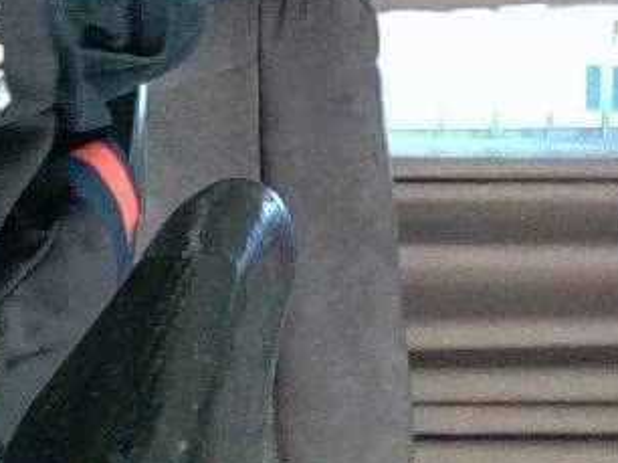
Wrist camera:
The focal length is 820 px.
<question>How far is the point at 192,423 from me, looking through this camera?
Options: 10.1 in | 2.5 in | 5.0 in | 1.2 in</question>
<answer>2.5 in</answer>
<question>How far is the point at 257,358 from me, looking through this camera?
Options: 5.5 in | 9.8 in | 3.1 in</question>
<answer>3.1 in</answer>
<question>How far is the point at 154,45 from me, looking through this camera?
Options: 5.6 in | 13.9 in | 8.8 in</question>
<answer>13.9 in</answer>
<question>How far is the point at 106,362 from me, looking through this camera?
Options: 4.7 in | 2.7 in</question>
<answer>2.7 in</answer>
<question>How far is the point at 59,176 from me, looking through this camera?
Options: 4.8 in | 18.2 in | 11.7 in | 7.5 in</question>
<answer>11.7 in</answer>
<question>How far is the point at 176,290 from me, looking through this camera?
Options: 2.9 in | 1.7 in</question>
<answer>2.9 in</answer>
